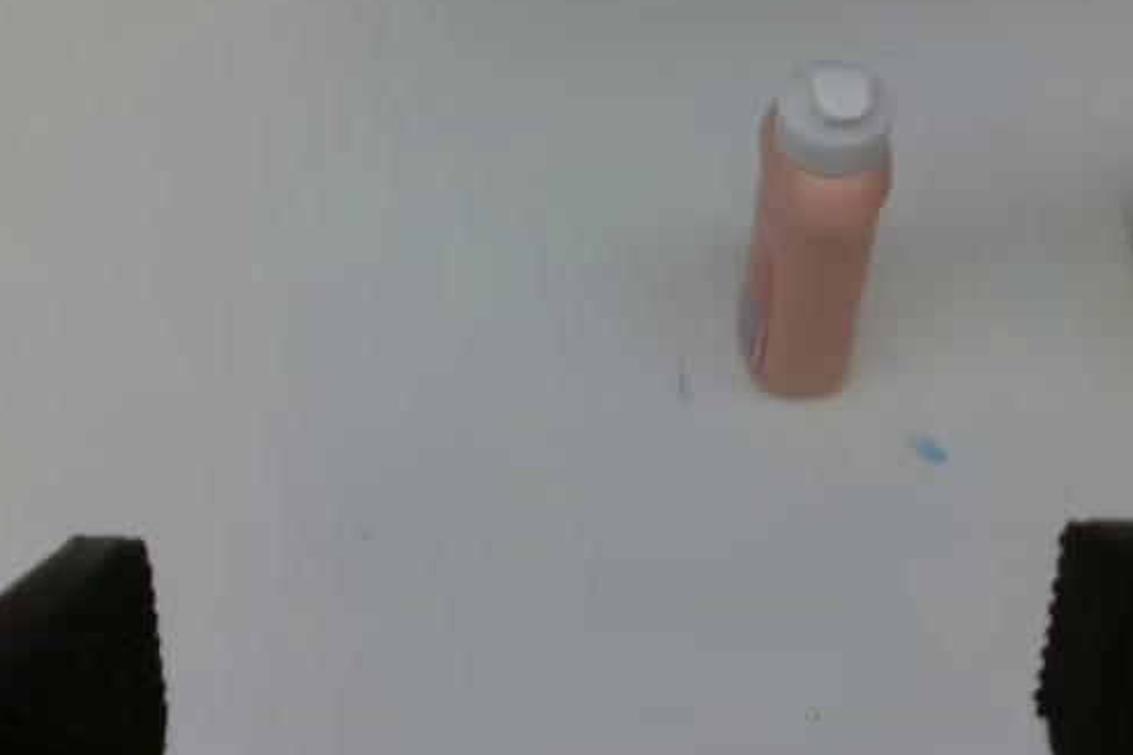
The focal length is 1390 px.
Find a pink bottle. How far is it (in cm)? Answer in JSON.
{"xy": [827, 132], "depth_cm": 34.0}
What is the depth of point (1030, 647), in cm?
37.8
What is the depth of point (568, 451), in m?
0.41
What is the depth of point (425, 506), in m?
0.41
